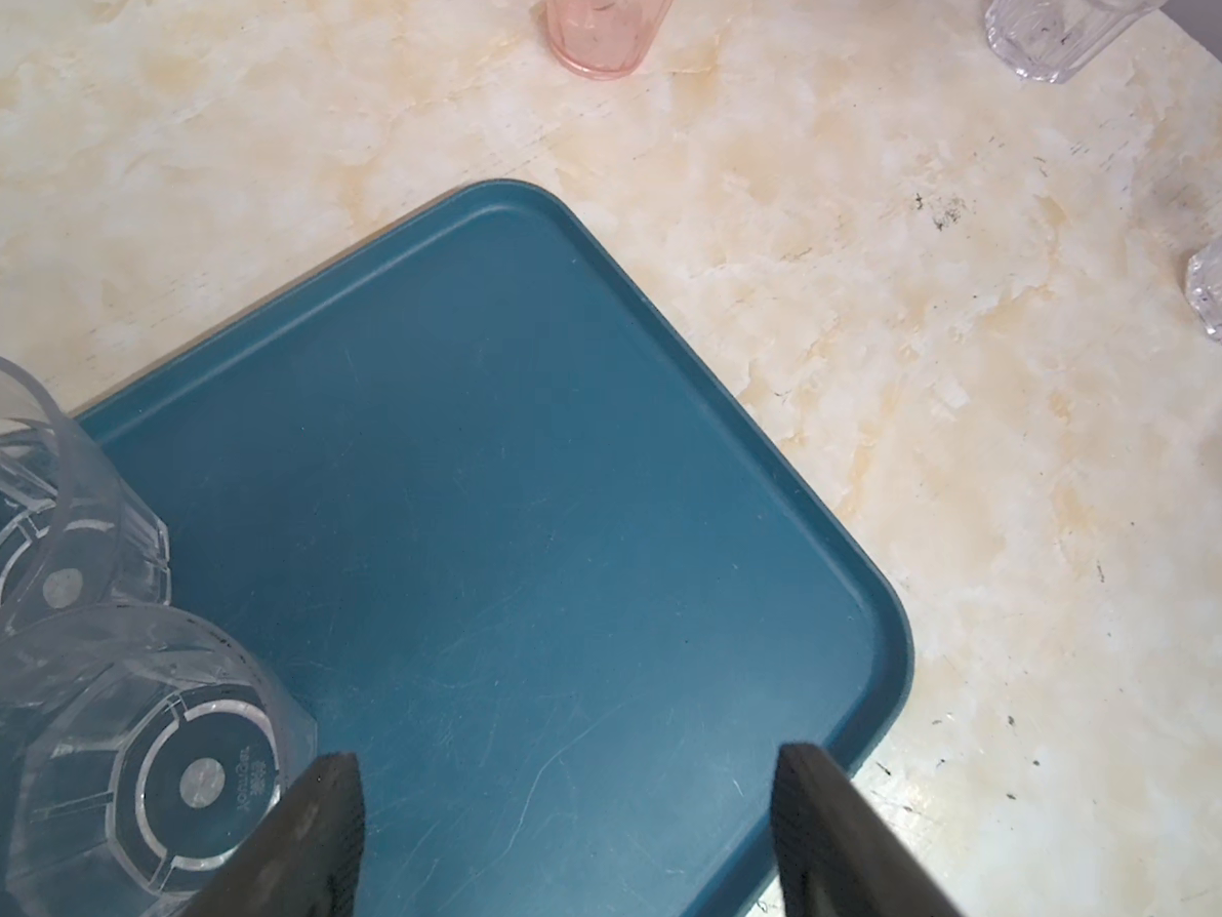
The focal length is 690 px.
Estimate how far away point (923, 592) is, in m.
0.289
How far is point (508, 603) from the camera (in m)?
0.259
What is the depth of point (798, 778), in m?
0.087
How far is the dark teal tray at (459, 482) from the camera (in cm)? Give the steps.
Real size ≈ 20.3 cm
Opposite edges: (321, 746), (789, 467)
Size in the image = √((789 - 321)² + (746 - 467)²) = 545 px
Depth = focal length · real size / size in the image = 690 · 20.3 / 545 = 25.7 cm
